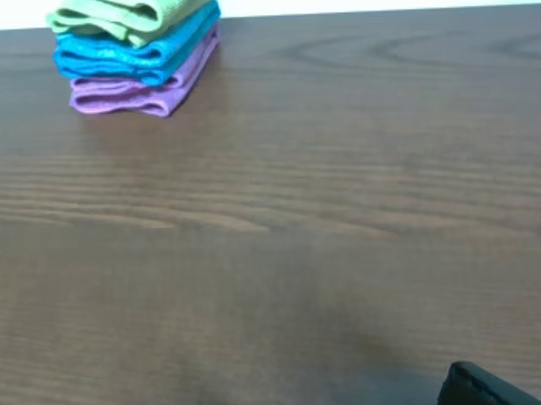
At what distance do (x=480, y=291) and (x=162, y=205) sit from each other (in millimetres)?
204

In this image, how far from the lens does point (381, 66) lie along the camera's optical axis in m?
0.483

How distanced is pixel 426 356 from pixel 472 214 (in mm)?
113

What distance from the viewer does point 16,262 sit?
1.014 feet

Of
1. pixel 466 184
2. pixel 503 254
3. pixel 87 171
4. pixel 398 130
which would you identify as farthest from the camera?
pixel 398 130

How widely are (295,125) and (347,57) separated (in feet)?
0.413

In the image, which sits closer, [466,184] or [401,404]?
[401,404]

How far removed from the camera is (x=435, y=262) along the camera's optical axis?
305mm

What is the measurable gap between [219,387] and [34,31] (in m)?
0.537

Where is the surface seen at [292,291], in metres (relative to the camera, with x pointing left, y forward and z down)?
(-0.011, 0.290, 0.051)

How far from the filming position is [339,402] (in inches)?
9.48

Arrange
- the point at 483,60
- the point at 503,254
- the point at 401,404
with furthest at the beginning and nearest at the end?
the point at 483,60, the point at 503,254, the point at 401,404

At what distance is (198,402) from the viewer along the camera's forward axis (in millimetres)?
240

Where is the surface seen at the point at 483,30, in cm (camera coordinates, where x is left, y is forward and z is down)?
(-20.9, 53.0, -17.2)

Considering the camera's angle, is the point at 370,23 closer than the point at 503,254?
No

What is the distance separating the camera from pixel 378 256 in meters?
0.309

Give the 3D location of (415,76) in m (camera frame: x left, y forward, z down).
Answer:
(-0.127, 0.468, -0.113)

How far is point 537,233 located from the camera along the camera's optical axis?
0.322 meters

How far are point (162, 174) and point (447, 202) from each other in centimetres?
19.9

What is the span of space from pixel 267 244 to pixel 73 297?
0.406 ft

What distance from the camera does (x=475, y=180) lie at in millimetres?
358

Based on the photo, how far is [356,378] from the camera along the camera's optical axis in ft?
0.821
